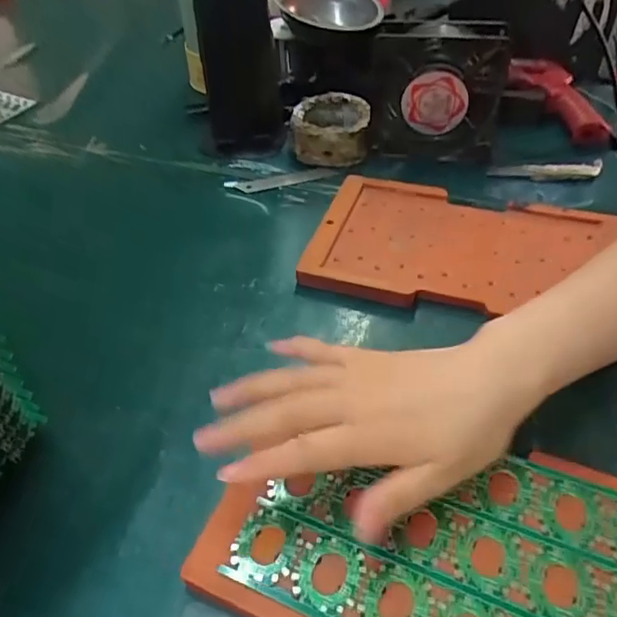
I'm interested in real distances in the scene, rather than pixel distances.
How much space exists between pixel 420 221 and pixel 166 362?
0.777ft

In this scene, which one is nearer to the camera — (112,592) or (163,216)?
(112,592)

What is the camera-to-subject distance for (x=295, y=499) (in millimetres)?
300

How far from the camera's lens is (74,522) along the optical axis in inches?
12.52

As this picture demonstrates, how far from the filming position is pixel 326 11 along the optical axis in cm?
66.2

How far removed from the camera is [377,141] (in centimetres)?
55.1

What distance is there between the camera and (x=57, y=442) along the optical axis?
349mm

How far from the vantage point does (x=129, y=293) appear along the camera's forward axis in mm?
440

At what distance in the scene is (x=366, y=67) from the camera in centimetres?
63.2

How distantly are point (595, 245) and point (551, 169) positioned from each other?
12.2cm

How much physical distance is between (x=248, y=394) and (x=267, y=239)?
225 mm

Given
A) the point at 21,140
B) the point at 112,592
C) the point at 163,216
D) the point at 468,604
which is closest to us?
the point at 468,604

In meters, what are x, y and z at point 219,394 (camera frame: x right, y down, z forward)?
(-0.047, 0.046, 0.295)

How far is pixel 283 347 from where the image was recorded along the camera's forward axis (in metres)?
0.325

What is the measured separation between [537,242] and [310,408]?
0.273m

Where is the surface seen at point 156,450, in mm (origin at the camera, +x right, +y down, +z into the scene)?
(-93, 88, 345)

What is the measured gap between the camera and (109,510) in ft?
1.050

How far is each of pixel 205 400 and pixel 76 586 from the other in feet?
0.415

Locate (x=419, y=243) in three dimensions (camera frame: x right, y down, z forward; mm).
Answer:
(90, -53, 453)

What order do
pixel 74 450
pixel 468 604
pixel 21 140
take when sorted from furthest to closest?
1. pixel 21 140
2. pixel 74 450
3. pixel 468 604

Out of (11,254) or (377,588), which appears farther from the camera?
(11,254)

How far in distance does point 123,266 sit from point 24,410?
0.158 metres

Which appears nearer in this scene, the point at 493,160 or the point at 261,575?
the point at 261,575
